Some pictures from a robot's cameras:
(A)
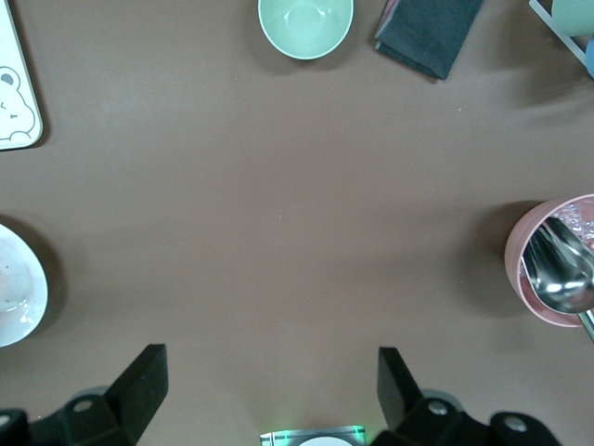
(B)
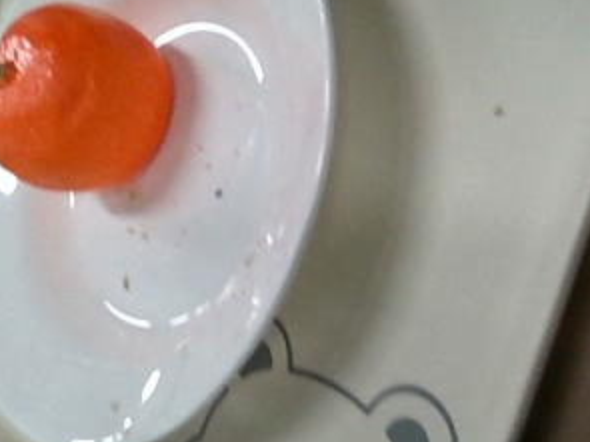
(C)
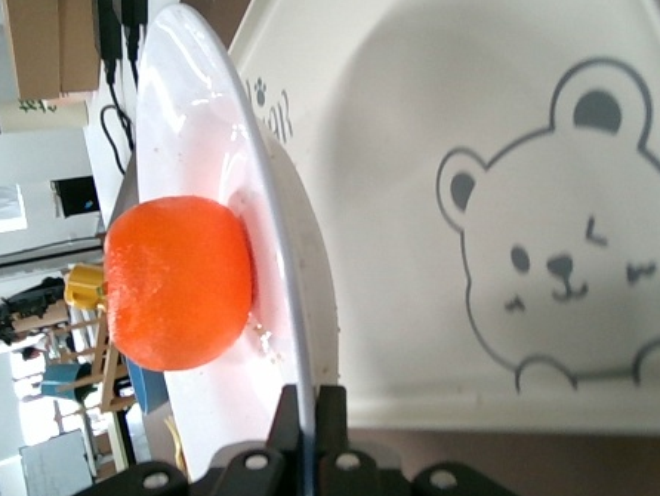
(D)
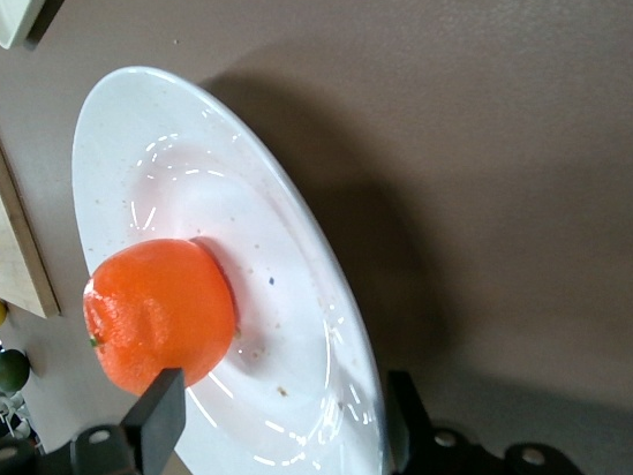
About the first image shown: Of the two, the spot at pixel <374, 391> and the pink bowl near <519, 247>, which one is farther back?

The spot at pixel <374, 391>.

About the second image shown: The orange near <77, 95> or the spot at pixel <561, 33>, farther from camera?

The orange near <77, 95>.

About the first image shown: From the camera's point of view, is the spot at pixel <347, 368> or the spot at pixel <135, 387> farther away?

The spot at pixel <347, 368>.

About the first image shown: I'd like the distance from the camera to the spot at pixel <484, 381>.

About 25.6 inches.

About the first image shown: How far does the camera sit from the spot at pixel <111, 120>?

About 20.8 inches.

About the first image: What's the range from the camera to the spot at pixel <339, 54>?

About 20.2 inches.

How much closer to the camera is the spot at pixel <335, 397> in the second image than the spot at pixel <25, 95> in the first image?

10.5 inches.

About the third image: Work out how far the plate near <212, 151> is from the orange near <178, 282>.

About 2.4 inches.

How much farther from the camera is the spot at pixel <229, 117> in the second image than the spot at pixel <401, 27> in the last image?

7.0 inches.

